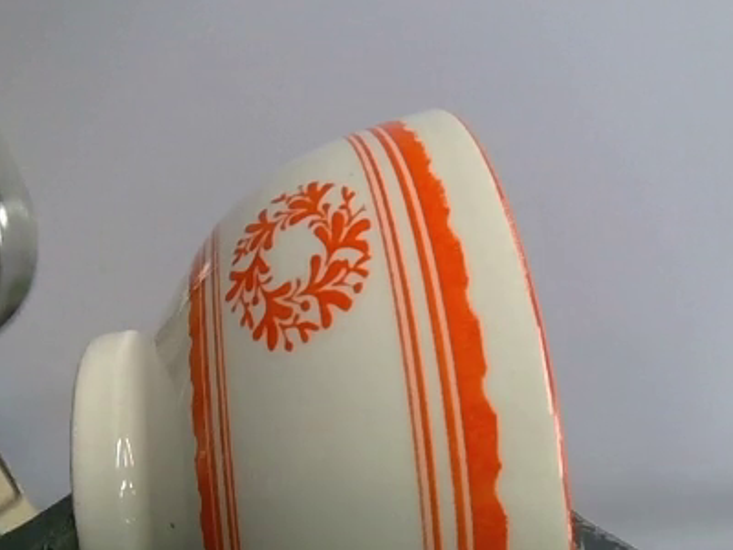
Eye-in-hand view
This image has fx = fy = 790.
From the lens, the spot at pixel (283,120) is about 68 centimeters away.
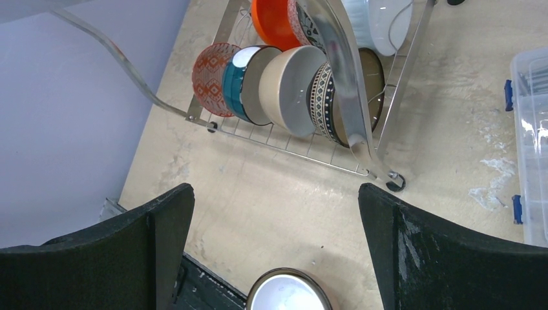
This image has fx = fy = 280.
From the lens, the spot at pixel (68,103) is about 65 centimeters away.
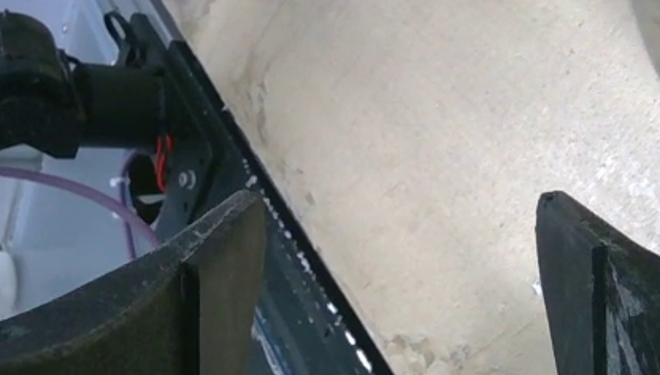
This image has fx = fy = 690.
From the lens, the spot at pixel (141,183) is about 57 centimeters away.
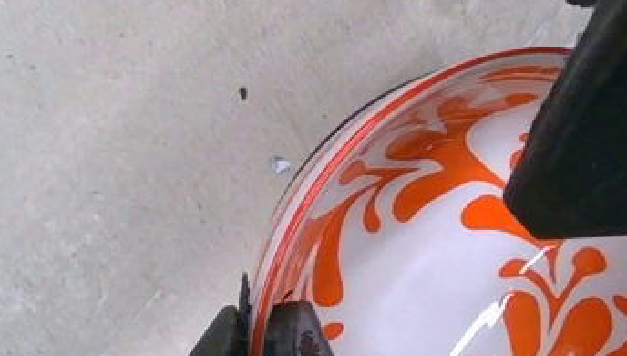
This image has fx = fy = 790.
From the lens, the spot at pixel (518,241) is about 19 centimeters away.
